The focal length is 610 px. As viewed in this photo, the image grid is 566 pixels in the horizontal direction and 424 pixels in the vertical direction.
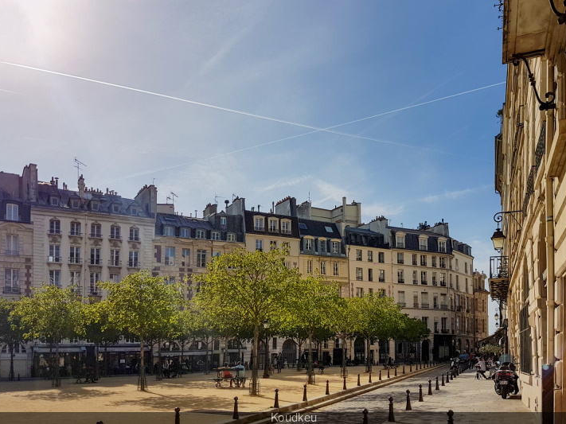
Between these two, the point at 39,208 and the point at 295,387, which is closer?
the point at 295,387

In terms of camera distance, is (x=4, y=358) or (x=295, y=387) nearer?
(x=295, y=387)

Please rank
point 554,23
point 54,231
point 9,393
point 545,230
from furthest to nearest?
1. point 54,231
2. point 9,393
3. point 545,230
4. point 554,23

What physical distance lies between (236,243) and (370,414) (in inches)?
1776

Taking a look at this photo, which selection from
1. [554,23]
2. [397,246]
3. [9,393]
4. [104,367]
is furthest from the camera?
[397,246]

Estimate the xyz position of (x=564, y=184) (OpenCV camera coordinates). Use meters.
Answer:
(4.44, -0.44, 9.62)

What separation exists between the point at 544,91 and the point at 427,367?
2109 inches

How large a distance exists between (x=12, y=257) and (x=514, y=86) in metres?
43.4

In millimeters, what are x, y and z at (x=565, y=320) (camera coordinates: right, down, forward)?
(4701, 1815, 10130)

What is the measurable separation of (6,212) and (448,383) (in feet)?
127

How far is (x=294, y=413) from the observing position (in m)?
20.4

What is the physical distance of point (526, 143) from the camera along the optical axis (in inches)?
720

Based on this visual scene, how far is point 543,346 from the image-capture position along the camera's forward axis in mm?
12773

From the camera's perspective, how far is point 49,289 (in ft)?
124

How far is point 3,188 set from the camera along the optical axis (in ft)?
184

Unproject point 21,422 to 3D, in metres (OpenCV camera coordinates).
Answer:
(-7.33, 5.89, 17.32)

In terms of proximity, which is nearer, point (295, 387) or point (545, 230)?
point (545, 230)

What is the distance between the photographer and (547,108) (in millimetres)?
9895

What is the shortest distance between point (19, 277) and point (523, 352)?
144 ft

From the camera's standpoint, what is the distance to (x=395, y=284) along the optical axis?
3076 inches

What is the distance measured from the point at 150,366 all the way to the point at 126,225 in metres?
14.9

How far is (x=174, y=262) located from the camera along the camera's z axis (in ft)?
201

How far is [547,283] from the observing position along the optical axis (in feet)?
39.8
